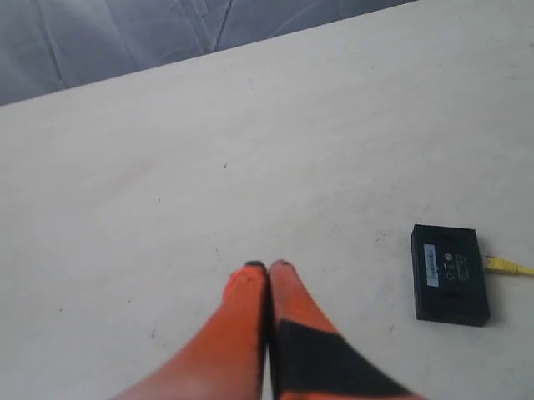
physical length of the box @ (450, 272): 8.4 cm.
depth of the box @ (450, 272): 35.2 cm.
